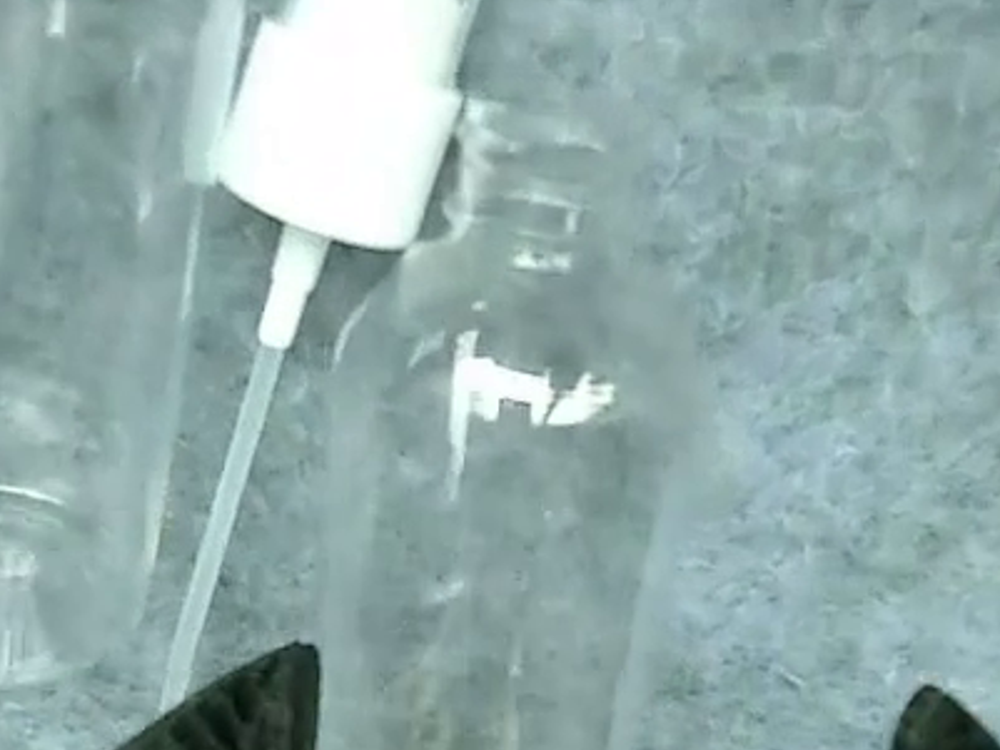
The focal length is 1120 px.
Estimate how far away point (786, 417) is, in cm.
14.4
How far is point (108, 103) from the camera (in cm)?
12.7
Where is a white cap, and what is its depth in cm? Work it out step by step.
Position in the image: (347, 103)
Edges: (287, 12), (455, 67)
Apparent size = √((455 − 287)² + (67 − 12)²) = 177 px
True size ≈ 1.7 cm
Distance from the camera = focal length × true size ÷ apparent size = 1120 × 1.7 ÷ 177 = 10.8 cm
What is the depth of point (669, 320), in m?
0.138
